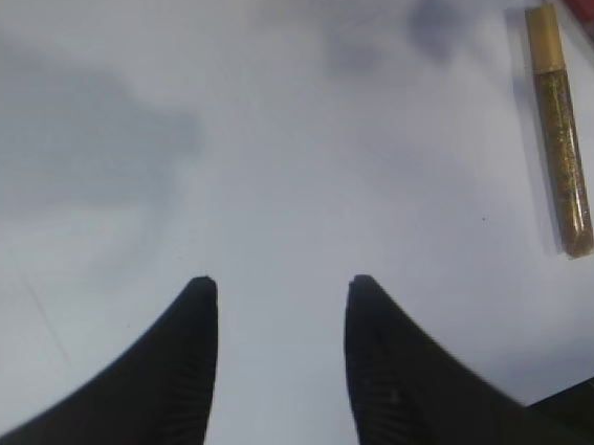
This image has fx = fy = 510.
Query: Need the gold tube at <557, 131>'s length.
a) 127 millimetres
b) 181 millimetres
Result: a
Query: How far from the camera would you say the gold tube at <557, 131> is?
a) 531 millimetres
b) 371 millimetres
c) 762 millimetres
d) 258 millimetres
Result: d
